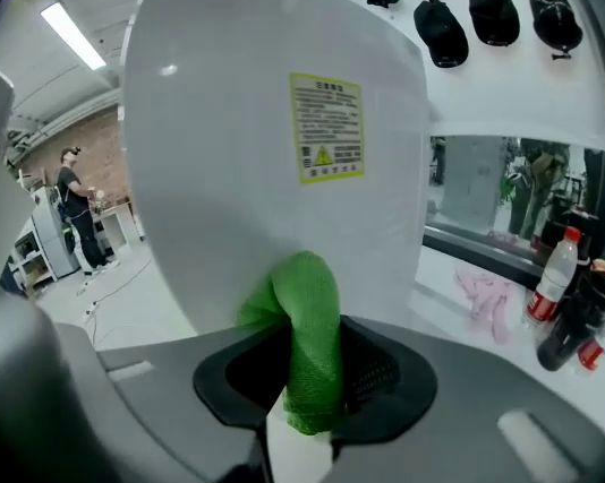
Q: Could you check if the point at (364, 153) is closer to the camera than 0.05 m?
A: No.
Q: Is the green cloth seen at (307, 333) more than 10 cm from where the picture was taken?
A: No.
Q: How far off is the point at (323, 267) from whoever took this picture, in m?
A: 0.106 m.
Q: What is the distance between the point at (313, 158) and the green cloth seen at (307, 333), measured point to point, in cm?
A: 10.0 cm.
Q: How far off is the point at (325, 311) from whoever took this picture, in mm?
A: 92 mm.
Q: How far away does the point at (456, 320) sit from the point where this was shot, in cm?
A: 26.1 cm.
